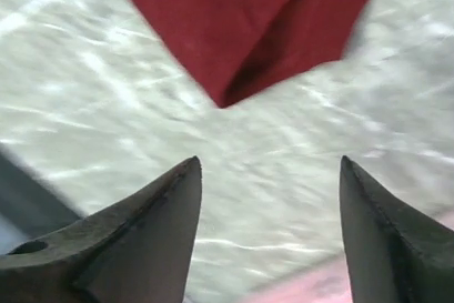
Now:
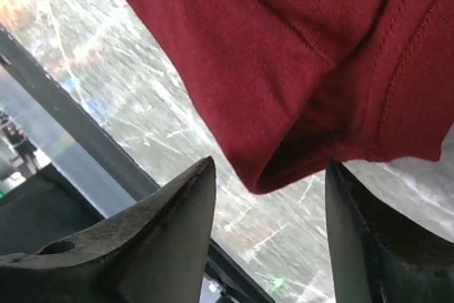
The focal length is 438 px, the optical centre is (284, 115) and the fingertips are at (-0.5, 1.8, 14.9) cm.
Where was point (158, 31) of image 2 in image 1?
out of view
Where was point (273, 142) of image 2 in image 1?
[242, 56]
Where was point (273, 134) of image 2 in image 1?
[244, 49]
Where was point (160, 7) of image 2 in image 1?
out of view
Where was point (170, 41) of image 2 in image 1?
out of view
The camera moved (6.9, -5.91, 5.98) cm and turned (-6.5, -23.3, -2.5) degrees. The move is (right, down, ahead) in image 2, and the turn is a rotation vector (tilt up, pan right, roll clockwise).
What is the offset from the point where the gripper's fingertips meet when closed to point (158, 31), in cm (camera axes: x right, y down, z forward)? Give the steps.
Match in image 1: out of view, so can't triangulate
Depth by eye ≈ 16.8 cm
Right of the camera = (x - centre x) · depth / focal length = (158 - 284) · 16.8 / 438 = -4.8 cm
Down from the camera = (y - centre y) · depth / focal length = (31 - 115) · 16.8 / 438 = -3.2 cm
From the fingertips = (right, down, depth) - fingertips = (-4.8, -3.2, 16.8) - (-0.5, 1.8, 14.9) = (-4.3, -5.0, 1.9) cm
Between the fingers? no
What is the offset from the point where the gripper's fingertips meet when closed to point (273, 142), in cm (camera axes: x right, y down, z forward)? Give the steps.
Match in image 1: (242, 56)
Lens distortion: small
With the camera's turn undone = (242, 56) rotated by (6.5, 23.3, 2.5) degrees = (430, 2)
Parallax in x = 430 - 273 = 157 px
Pixels from centre = 430 - 284 = 146 px
Depth = (focal length · move right - pixels from centre · move ahead) / parallax = (438 · 6.9 - 146 · 5.98) / 157 = (3022.2 - 873.08) / 157 = 2149.12 / 157 = 13.7 cm
Right of the camera = (x - centre x) · depth / focal length = (273 - 284) · 13.7 / 438 = -0.3 cm
Down from the camera = (y - centre y) · depth / focal length = (142 - 115) · 13.7 / 438 = 0.8 cm
From the fingertips = (right, down, depth) - fingertips = (-0.3, 0.8, 13.7) - (-0.5, 1.8, 14.9) = (0.2, -1.0, -1.2) cm
Between the fingers? maybe
